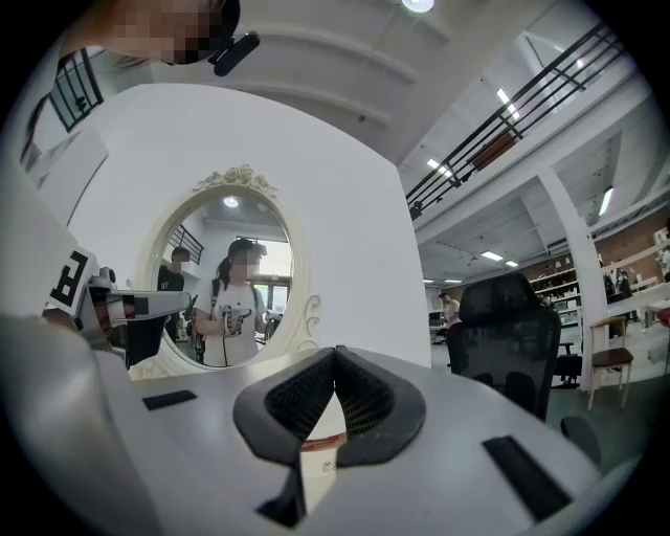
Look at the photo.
the surface at (232, 238) camera range: 44.4 centimetres
the surface at (381, 137) camera range: 339.0 centimetres
the surface at (288, 213) camera range: 47.7 centimetres
the surface at (386, 225) camera range: 67.5 centimetres
the surface at (213, 366) camera range: 31.5 centimetres
